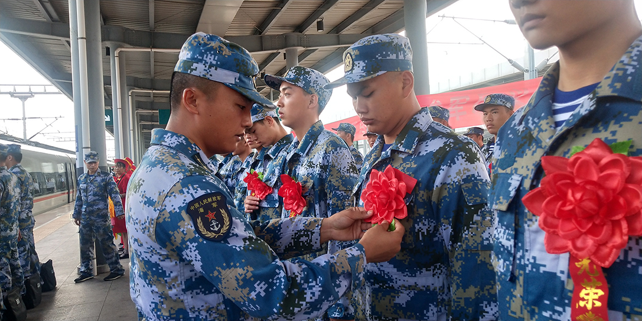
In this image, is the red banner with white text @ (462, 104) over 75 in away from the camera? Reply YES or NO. YES.
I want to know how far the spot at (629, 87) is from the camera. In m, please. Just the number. 0.952
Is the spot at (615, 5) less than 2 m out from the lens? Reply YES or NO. YES.
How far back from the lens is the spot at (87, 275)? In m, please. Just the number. 4.253
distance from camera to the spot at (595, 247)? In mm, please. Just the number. 922
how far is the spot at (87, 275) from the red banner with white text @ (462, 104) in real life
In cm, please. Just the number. 374.1
